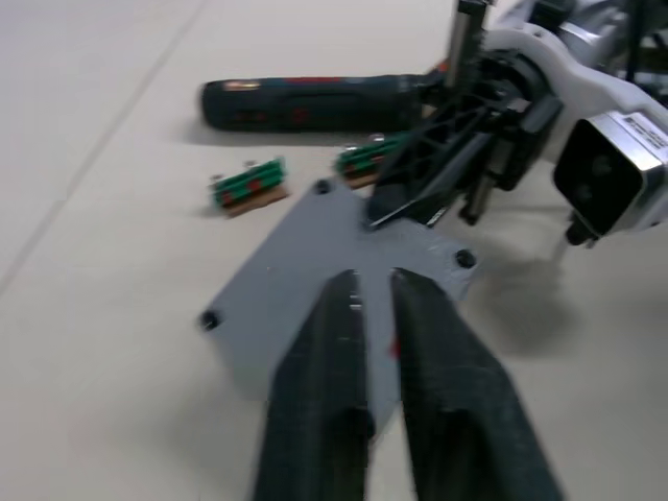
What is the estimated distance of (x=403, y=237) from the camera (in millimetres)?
138

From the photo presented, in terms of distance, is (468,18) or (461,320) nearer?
(461,320)

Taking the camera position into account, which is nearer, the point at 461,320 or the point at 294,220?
the point at 461,320

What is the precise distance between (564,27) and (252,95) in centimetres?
17.6

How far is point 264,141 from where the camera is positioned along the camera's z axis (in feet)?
0.914

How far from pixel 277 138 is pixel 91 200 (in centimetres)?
12.3

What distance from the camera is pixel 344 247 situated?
14.0 centimetres

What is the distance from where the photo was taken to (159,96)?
0.311m

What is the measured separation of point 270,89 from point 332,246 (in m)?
0.162

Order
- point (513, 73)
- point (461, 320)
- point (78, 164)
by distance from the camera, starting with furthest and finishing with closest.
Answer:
point (78, 164) > point (513, 73) > point (461, 320)

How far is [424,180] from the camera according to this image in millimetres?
148

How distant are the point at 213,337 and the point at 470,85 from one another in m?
0.142

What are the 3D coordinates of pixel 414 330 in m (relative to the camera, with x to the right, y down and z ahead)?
(0.014, 0.014, 0.070)

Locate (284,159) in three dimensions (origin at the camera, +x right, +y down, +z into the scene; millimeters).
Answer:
(-33, -59, 268)

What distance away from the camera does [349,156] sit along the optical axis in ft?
0.780

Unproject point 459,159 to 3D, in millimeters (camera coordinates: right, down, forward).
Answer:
(47, -34, 153)

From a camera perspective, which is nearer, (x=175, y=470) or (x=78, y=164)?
(x=175, y=470)

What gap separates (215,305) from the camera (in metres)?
0.136

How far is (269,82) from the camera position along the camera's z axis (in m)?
0.261

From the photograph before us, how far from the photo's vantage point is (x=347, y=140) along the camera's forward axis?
27.4 centimetres

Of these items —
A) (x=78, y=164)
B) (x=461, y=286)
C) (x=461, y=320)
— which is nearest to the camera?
(x=461, y=320)

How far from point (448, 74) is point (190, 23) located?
303 millimetres

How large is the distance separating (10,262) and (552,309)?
281mm
